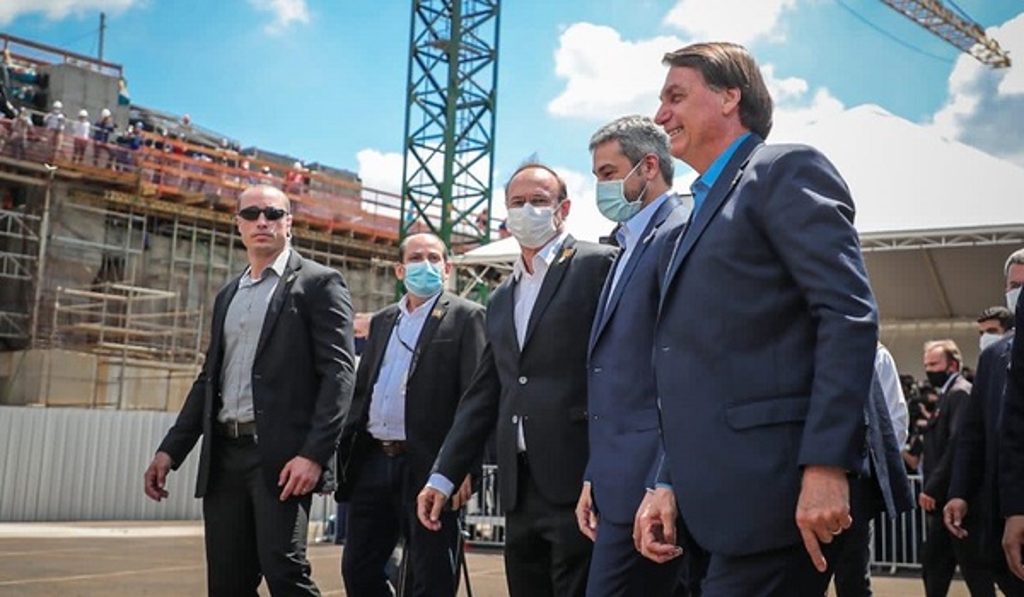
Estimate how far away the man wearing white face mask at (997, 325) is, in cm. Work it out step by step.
Edges: (990, 306), (990, 346)
Actual span ≈ 21.9 cm
Apparent span = 346 - 306 = 40 px
Focal length ≈ 1130 px
Distance from the camera = focal length × actual span / apparent span = 1130 × 21.9 / 40 = 618.7 cm
